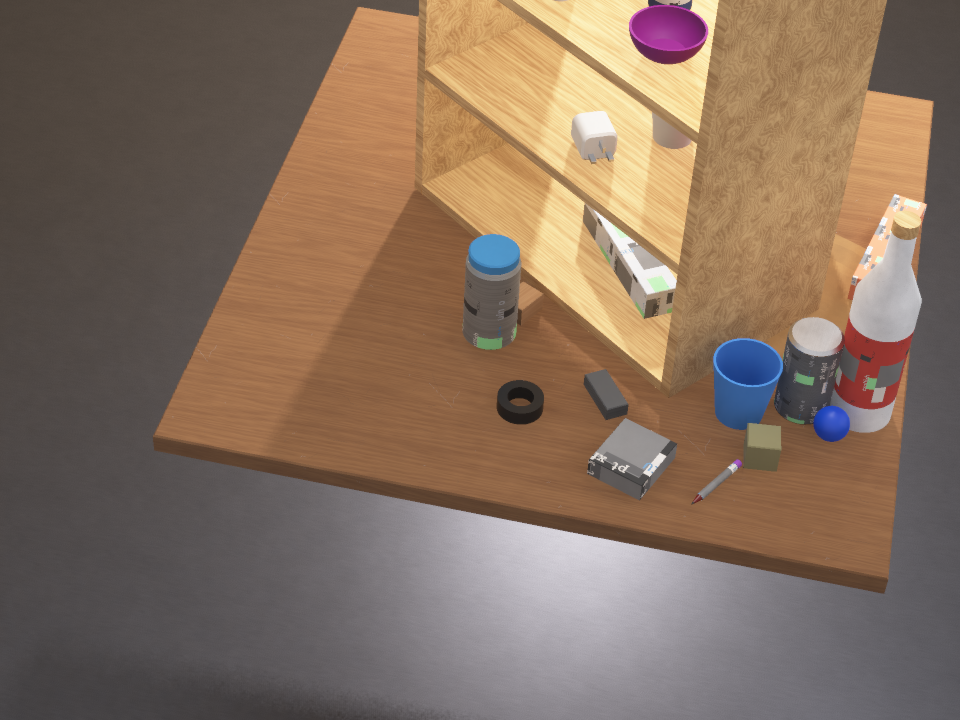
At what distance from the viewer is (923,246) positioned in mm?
3628

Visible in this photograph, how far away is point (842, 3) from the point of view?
83.55 inches

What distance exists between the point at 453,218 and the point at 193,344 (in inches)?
35.58

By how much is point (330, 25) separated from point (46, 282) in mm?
928

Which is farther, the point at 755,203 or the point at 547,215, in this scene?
the point at 547,215

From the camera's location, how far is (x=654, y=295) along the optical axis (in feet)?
7.975

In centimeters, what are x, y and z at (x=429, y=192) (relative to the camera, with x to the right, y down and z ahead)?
(-6.7, -22.3, 261.8)

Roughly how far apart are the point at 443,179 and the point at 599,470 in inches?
21.70

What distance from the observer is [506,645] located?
9.620 ft

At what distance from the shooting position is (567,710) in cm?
285.3

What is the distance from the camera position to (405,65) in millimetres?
2845

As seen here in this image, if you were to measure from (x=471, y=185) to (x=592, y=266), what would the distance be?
0.220 meters

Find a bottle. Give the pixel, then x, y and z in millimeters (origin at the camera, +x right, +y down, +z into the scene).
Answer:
[880,332], at (456, -31, 2241)

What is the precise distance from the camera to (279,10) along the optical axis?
4.082 meters

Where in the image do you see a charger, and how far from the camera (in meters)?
(594, 136), 2.348 meters

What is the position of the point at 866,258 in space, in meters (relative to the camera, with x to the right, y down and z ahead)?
(0.494, -0.130, 2.519)

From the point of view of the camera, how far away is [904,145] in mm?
2759

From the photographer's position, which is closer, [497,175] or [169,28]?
[497,175]

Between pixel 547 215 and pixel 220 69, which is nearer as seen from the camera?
pixel 547 215
